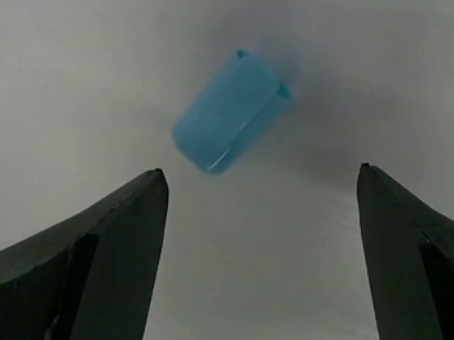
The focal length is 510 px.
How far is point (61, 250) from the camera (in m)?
0.086
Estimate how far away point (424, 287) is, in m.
0.082
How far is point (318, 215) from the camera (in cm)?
17.9
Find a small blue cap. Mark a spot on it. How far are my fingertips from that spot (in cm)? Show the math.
Where the fingertips would meet: pixel (261, 180), depth ≈ 14.9 cm
Small blue cap: pixel (246, 96), depth ≈ 15.8 cm
Ahead = object depth − fingertip depth = 15.8 − 14.9 = 0.9 cm
Right of the fingertips ≈ -0.5 cm
Down from the fingertips ≈ -2.5 cm
Total distance = √(ahead² + right² + down²) = √(0.9² + (-0.5)² + (-2.5)²) = 2.7 cm
